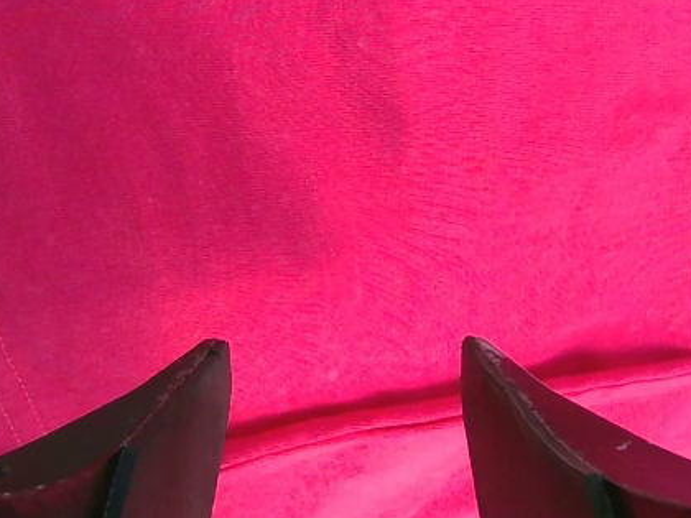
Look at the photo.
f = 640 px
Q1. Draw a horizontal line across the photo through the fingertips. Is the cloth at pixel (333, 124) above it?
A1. Yes.

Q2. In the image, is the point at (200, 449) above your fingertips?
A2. No.

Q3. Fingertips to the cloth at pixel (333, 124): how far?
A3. About 5.6 cm straight-line.

